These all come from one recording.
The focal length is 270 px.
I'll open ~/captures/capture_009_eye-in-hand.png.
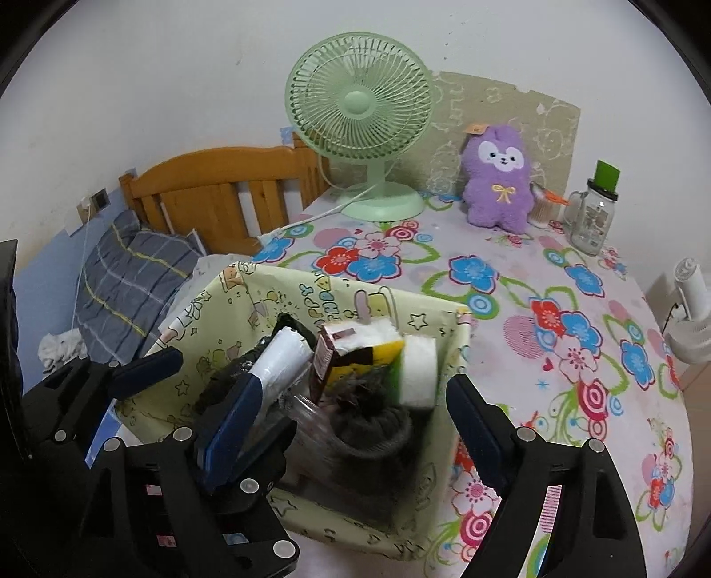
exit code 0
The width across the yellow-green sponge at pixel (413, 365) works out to 28mm.
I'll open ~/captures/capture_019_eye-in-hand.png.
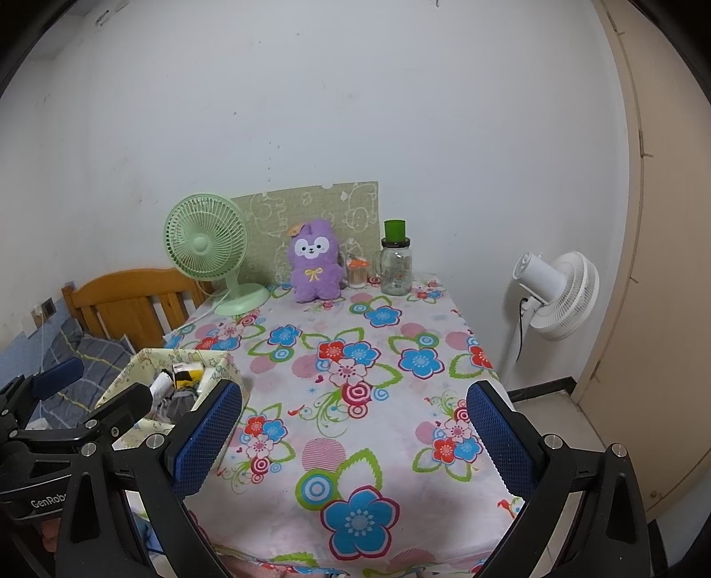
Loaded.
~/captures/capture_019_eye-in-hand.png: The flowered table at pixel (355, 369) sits 468mm from the camera.
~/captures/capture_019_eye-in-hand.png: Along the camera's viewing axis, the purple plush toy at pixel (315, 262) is 691mm out.
